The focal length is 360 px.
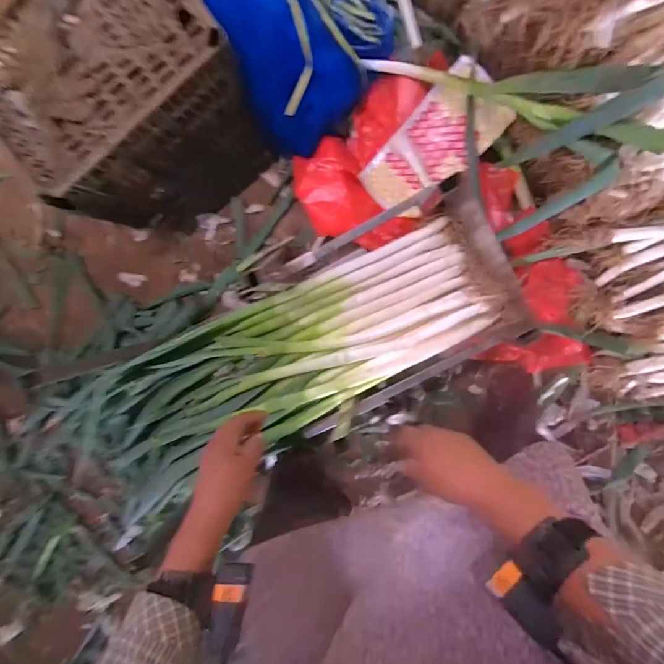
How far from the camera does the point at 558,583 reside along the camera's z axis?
11.45 inches

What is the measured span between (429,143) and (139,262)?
819 mm

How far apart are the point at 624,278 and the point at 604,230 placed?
121 millimetres

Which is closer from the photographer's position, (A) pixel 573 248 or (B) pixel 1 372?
(A) pixel 573 248

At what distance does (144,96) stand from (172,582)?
80.0cm

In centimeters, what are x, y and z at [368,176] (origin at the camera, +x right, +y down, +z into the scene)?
(8.1, -34.7, 80.8)

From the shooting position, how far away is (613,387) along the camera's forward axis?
0.79 metres

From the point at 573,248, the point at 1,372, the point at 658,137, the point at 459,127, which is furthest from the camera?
the point at 1,372

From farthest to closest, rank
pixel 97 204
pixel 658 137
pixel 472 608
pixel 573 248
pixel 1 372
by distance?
1. pixel 1 372
2. pixel 97 204
3. pixel 573 248
4. pixel 658 137
5. pixel 472 608

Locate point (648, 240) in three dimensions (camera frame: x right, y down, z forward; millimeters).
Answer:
(596, -172, 681)

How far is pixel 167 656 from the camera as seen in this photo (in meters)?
0.31

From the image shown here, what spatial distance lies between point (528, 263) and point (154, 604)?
83.5 cm

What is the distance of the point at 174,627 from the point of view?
31.9 cm

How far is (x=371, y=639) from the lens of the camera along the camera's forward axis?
416mm

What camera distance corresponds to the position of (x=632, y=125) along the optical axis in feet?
1.81

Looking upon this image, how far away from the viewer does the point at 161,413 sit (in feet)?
2.45

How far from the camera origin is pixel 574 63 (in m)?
0.54

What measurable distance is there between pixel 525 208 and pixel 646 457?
684 mm

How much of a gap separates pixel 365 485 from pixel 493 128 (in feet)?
2.94

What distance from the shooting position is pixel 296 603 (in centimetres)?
48.3

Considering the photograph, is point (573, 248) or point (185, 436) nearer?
point (573, 248)

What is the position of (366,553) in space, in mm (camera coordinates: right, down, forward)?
(51, 326, 533)
